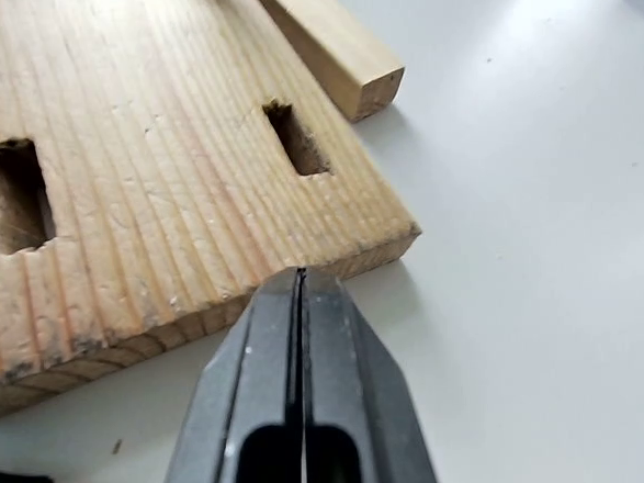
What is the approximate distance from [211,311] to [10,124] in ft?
0.31

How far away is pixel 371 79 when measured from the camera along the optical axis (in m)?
0.16

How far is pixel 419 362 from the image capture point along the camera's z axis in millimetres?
115

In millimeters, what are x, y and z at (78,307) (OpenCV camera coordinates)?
(-66, 18, 87)

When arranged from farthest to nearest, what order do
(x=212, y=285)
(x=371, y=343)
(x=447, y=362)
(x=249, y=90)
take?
1. (x=249, y=90)
2. (x=447, y=362)
3. (x=212, y=285)
4. (x=371, y=343)

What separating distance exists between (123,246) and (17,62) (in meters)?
0.09

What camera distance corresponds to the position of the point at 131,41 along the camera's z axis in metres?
0.14

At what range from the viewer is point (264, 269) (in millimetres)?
103

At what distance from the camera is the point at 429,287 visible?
0.13 meters

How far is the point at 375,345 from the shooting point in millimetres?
65

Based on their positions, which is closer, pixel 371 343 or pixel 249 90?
pixel 371 343

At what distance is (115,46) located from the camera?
0.444ft

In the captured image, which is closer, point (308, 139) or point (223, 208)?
point (223, 208)

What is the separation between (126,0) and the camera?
0.15 metres

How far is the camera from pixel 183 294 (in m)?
0.09

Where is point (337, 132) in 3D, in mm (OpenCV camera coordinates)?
(6, -44, 138)

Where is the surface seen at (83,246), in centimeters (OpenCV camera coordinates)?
(-6.9, 0.1, 9.5)

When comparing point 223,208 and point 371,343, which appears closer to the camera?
point 371,343

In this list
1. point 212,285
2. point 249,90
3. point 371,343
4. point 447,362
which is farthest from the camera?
point 249,90

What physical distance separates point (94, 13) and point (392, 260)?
0.537ft

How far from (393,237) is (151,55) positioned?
0.12 m

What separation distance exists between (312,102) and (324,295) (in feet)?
0.32

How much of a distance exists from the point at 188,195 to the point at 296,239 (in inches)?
1.52
